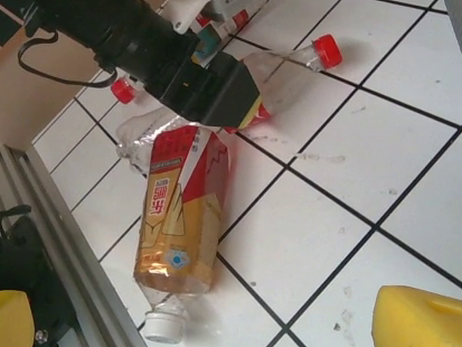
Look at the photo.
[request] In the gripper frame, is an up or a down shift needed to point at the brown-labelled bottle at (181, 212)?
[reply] down
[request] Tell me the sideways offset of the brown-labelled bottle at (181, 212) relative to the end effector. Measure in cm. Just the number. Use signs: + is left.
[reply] 1.1
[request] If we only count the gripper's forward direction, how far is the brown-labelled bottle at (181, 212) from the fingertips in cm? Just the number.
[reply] 23.0
